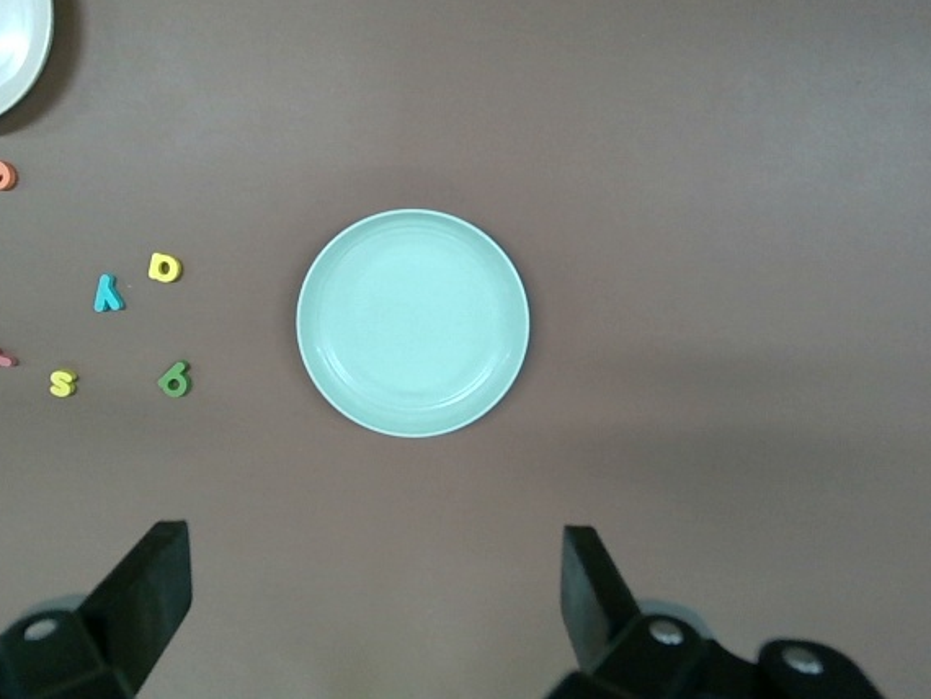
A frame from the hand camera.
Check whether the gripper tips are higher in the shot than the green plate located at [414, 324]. no
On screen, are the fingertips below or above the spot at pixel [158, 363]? below
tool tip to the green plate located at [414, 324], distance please 400 millimetres
